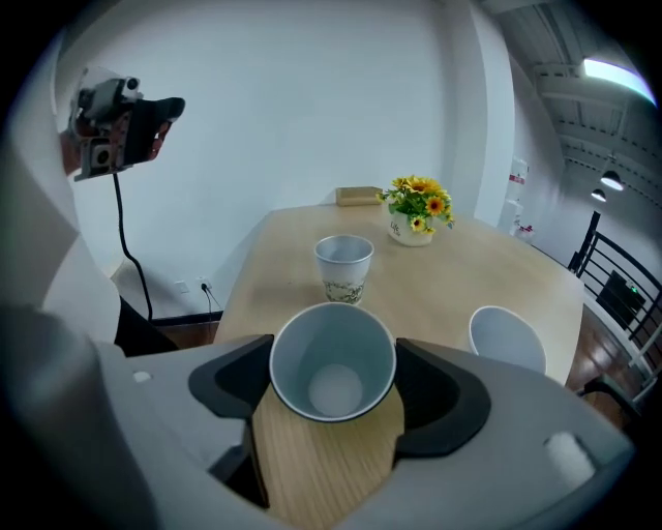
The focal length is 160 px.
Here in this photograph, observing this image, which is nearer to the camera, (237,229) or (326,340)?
(326,340)

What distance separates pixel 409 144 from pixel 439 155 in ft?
0.903

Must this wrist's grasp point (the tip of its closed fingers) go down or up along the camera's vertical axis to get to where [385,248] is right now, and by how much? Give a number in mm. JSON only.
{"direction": "up", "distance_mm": 88}

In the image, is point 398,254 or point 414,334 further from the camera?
point 398,254

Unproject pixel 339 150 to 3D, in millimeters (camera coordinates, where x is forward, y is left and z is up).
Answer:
(718, -35, 592)

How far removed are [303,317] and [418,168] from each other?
1147 mm

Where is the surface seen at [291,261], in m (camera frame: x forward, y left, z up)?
(0.336, 0.092, 0.004)

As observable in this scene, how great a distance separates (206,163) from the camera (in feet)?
1.901

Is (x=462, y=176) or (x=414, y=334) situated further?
(x=462, y=176)

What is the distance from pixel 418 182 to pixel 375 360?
0.380 meters

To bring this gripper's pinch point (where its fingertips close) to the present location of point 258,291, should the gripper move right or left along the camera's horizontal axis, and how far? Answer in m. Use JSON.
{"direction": "left", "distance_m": 0.124}

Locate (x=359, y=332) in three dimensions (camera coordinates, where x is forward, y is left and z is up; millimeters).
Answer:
(105, -19, -49)

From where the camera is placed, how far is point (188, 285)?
0.878 meters

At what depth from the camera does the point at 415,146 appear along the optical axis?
2.527 feet

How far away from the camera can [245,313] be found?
0.706 feet

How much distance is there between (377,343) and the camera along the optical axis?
0.098m

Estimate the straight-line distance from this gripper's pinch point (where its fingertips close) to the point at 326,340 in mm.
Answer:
5

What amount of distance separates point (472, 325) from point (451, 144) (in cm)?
129.2

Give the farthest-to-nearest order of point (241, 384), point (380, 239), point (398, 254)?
1. point (380, 239)
2. point (398, 254)
3. point (241, 384)

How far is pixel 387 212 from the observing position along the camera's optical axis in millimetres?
647

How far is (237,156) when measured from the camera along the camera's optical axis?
2.015 feet

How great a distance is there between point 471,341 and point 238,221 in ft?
3.290

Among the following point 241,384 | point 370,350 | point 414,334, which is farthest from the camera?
point 414,334

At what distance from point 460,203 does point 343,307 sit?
52.19 inches

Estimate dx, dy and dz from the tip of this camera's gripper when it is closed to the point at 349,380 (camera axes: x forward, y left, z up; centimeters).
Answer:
(0.3, -2.0, -4.2)

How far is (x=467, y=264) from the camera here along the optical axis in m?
0.299

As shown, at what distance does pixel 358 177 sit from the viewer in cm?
81.4
